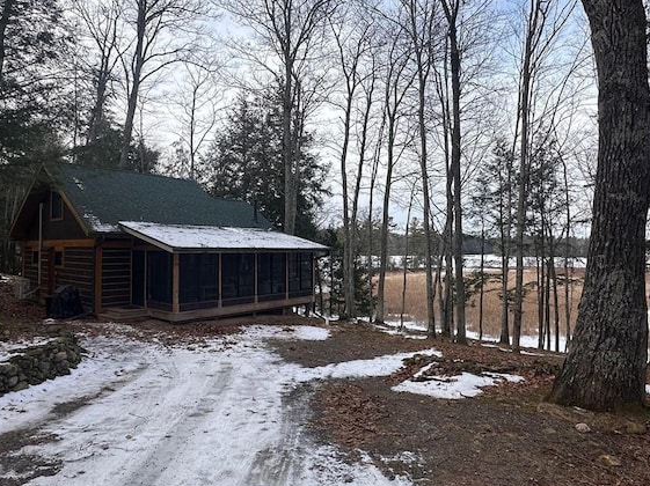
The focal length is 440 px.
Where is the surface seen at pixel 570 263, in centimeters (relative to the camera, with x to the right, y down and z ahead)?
(1175, 96, 2142)

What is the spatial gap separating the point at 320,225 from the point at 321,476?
2397 centimetres

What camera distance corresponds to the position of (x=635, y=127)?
506cm

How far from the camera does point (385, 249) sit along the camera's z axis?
58.8 feet

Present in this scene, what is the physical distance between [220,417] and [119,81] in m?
10.9

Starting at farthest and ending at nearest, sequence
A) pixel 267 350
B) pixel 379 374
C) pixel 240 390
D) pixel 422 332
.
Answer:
pixel 422 332, pixel 267 350, pixel 379 374, pixel 240 390

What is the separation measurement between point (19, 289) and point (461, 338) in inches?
587

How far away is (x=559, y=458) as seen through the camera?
405cm

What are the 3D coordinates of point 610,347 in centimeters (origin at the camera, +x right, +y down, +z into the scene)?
(319, 117, 503)

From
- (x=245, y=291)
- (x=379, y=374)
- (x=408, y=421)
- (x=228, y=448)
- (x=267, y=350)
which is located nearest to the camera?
(x=228, y=448)

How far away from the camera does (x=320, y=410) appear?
548cm

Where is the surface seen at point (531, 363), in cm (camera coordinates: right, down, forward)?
(387, 227, 838)

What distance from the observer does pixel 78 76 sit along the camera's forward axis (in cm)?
991

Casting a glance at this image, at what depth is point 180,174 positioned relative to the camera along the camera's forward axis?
3159 centimetres

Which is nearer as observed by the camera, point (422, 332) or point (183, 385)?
point (183, 385)

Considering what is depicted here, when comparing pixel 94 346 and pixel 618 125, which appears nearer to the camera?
pixel 618 125

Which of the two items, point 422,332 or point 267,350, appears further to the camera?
point 422,332

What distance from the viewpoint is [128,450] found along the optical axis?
411cm

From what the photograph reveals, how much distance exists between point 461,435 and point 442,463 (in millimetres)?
722

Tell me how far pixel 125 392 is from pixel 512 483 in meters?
4.86

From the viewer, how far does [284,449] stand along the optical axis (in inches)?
167

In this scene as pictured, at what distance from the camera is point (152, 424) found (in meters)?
4.82

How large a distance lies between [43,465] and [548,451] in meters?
4.60
